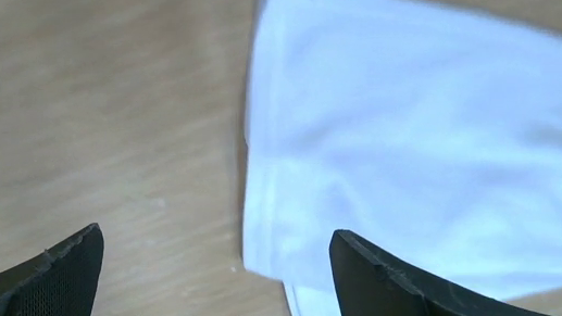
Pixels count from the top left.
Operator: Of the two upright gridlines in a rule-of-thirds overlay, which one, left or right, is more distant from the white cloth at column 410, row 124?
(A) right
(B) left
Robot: B
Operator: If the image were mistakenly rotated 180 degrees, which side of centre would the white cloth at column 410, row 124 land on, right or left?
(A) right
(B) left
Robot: B
